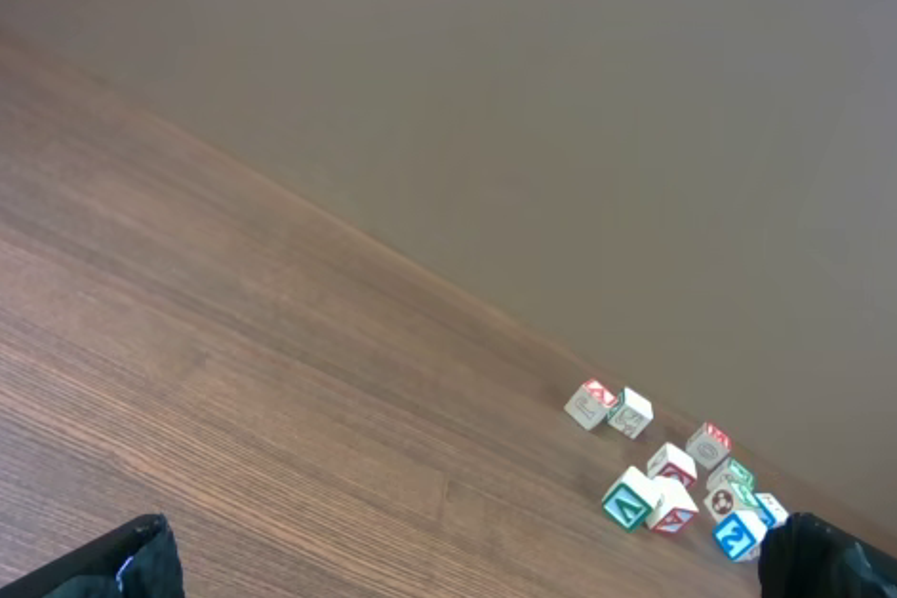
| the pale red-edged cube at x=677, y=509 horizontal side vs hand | right |
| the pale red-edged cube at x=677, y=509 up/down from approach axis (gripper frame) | down 25.1 cm |
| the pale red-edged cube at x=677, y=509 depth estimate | 45.9 cm |
